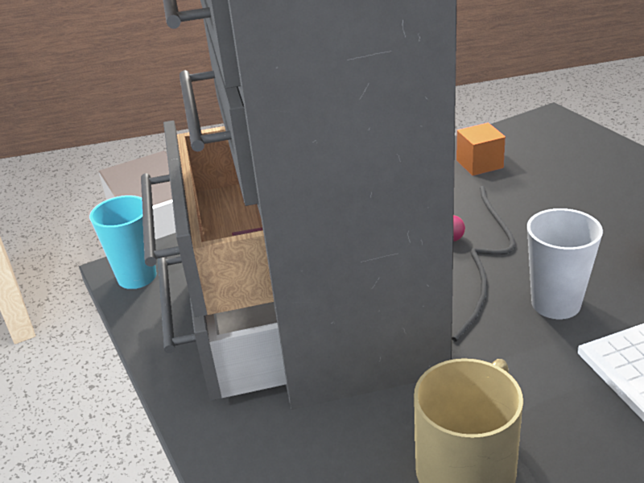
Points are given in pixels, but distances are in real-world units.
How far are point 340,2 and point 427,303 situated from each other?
307 mm

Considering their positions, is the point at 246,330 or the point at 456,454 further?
the point at 246,330

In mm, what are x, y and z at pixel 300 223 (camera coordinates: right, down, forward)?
(-18, -15, 668)

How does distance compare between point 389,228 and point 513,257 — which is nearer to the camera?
point 389,228

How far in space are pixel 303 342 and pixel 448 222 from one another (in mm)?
179

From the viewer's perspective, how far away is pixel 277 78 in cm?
59.2

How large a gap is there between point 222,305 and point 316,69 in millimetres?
248

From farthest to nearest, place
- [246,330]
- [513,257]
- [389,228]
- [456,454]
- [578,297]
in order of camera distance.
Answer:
[513,257] → [578,297] → [246,330] → [389,228] → [456,454]

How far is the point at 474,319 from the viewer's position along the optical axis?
87.1 centimetres

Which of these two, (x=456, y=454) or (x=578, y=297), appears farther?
(x=578, y=297)

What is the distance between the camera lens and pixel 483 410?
719 mm

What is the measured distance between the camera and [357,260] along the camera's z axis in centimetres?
70.3

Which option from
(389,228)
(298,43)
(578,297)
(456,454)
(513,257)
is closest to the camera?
(298,43)

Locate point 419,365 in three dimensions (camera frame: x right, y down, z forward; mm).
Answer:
(99, 126, 793)

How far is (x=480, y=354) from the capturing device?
0.831 meters

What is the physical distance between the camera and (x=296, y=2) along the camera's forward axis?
0.563m

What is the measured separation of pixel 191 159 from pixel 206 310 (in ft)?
0.758

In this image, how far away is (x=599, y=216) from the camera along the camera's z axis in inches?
40.24

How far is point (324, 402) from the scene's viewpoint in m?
0.792

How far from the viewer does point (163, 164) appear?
7.334 ft

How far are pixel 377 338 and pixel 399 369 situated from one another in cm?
5.1

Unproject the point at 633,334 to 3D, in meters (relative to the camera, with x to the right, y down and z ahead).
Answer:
(0.324, 0.097, 0.812)

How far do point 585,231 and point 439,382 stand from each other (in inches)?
10.80
